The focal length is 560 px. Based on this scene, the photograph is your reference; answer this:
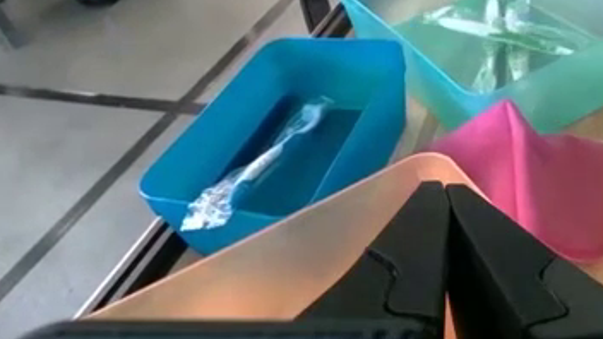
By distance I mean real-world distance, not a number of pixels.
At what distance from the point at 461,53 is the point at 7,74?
3.057 meters

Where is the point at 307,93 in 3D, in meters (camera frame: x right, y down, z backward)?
(0.007, -0.067, -0.488)

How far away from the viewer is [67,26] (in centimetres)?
336.2

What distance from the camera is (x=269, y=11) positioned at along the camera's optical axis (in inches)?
110.75

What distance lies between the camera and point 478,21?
0.490m

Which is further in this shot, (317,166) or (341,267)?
(317,166)

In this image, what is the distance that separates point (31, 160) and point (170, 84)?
1.941 ft

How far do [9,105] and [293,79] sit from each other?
264.3cm

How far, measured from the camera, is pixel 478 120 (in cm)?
33.8

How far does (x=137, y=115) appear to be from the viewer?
7.737ft

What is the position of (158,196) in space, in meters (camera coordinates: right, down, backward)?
(-0.090, 0.016, -0.381)

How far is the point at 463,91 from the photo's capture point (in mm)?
346

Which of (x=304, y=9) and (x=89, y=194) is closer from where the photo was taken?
(x=304, y=9)

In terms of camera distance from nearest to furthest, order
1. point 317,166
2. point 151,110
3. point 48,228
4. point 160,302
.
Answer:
point 160,302 < point 317,166 < point 48,228 < point 151,110

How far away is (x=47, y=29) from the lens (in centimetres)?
342.0

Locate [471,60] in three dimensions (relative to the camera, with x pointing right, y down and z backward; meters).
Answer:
(0.148, -0.095, -0.462)

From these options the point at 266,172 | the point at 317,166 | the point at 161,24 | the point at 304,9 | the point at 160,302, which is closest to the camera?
the point at 160,302

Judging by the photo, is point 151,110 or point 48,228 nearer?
point 48,228

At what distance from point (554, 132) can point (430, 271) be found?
1.167 feet

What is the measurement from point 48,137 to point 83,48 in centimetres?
81.5

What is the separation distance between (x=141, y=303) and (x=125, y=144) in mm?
2004

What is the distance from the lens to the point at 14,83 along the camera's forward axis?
295.1cm

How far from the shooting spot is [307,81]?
482 mm
